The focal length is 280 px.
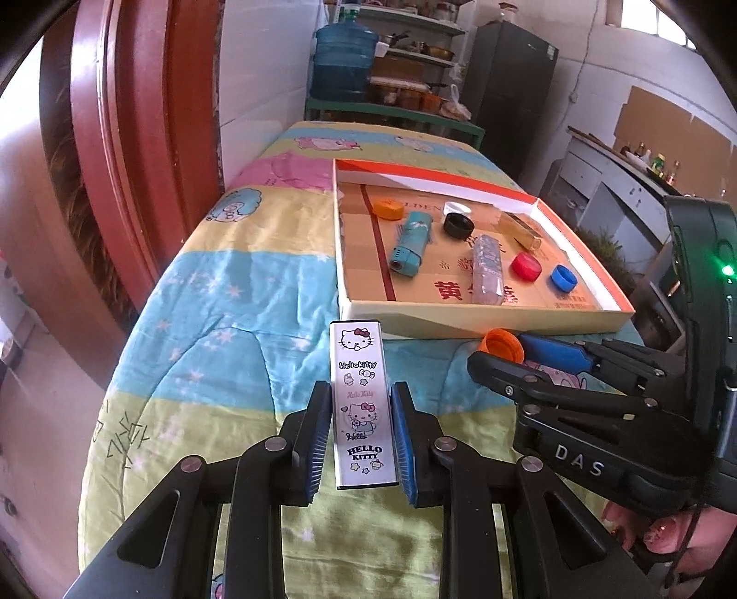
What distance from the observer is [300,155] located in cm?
37.8

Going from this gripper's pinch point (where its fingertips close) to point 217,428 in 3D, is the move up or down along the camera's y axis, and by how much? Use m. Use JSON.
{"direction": "down", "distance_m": 0.021}

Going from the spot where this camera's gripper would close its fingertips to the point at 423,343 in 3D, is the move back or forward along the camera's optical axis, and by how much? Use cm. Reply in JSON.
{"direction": "forward", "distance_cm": 4.1}

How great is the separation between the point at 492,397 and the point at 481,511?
114 millimetres

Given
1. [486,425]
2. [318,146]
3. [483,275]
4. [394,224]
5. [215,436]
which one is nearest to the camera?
[215,436]

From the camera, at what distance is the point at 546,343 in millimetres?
159

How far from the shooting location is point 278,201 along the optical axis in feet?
0.878

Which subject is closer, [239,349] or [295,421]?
[295,421]

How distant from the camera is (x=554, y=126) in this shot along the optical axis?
1546 mm

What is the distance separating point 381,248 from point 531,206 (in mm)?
281

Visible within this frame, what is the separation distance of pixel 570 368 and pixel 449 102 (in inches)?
53.17

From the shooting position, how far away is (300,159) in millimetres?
365

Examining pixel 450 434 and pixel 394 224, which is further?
pixel 394 224

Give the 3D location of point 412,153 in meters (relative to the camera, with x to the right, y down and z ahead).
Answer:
(0.093, -0.304, 0.464)

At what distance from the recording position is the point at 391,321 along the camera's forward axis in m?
0.154

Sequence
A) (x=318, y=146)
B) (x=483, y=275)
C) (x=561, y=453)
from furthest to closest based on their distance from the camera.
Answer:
(x=318, y=146) → (x=483, y=275) → (x=561, y=453)

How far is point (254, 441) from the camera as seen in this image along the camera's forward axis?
118 millimetres

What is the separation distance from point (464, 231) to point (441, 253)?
0.128 ft

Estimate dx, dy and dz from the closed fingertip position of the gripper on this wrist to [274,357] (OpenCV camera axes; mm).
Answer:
(-49, -12, 21)

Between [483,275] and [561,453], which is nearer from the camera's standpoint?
[561,453]

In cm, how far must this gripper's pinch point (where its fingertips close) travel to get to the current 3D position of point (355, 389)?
1.5

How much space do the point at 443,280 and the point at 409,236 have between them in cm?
4.6

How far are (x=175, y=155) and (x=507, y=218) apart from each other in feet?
1.156

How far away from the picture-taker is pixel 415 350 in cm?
16.7

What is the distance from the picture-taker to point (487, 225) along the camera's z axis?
291 mm

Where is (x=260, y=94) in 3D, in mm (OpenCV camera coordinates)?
(-167, -360, 335)

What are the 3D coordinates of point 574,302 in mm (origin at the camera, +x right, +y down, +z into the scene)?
(215, -13, 231)
